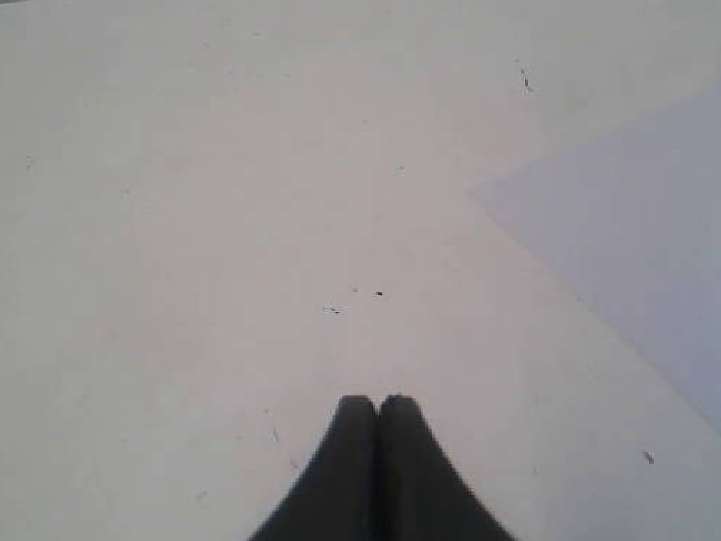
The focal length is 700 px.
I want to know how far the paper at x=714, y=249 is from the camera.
32.4 centimeters
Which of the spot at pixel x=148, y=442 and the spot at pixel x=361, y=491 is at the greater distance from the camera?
the spot at pixel x=148, y=442
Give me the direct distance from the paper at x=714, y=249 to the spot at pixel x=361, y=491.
29.0 centimeters
